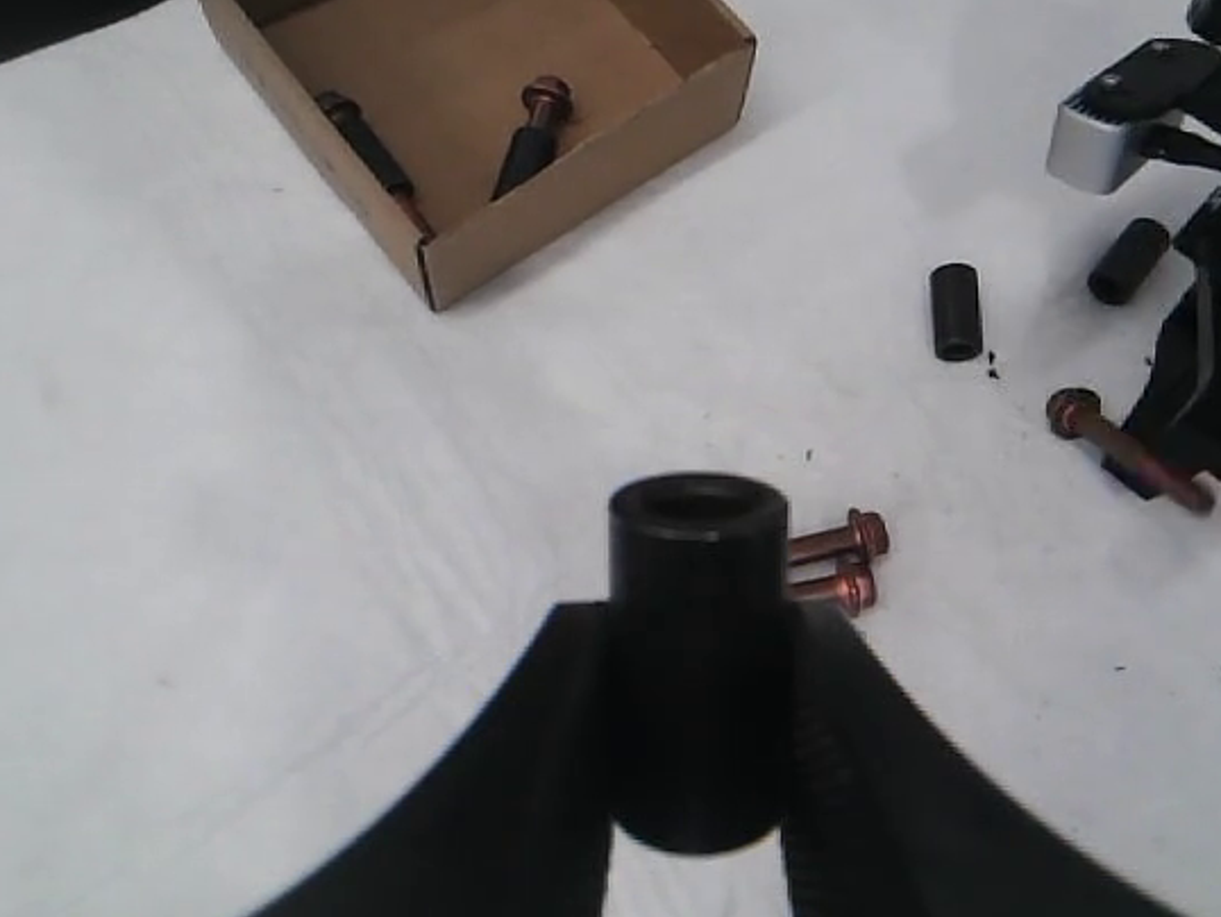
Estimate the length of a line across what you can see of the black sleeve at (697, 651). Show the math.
Physical span ~ 3.7 cm
Opposite edges: (697, 473), (697, 854)
Apparent span = 854 - 473 = 381 px
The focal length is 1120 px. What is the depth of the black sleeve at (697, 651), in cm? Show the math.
Distance = focal length * physical span / apparent span = 1120 * 3.7 / 381 = 10.9 cm
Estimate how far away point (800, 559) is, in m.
0.37
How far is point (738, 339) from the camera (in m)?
0.40
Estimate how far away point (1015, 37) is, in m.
0.47
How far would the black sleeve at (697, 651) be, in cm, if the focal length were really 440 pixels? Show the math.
Distance = focal length * physical span / apparent span = 440 * 3.7 / 381 = 4.3 cm
